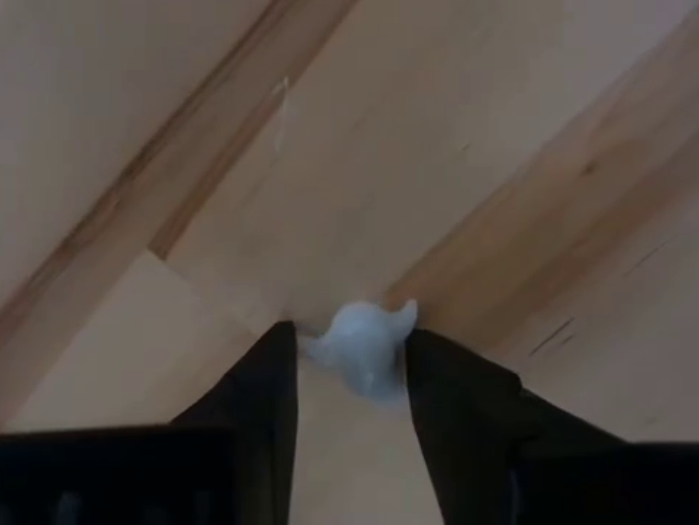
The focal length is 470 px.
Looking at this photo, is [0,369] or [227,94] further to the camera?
[0,369]

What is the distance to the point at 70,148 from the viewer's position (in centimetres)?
9.0

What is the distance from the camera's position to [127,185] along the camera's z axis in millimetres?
93

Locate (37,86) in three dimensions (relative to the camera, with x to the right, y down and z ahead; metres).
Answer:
(-0.059, -0.033, 0.086)

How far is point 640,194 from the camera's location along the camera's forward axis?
9.1 centimetres

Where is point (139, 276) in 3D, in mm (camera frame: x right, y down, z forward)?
(-45, 3, 100)

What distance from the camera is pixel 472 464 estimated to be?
7.2 centimetres

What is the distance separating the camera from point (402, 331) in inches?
3.98

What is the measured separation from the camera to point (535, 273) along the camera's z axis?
0.097 m

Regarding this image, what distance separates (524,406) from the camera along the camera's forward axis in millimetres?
69

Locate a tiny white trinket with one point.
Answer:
(360, 343)

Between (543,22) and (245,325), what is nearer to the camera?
(543,22)

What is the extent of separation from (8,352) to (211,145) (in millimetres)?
72

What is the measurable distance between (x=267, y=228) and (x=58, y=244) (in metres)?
0.045

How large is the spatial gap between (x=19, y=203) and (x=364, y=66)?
7.5cm

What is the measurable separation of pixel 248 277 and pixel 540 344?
0.064 metres

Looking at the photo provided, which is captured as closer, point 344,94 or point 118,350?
point 344,94

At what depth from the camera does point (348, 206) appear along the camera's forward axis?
0.093m
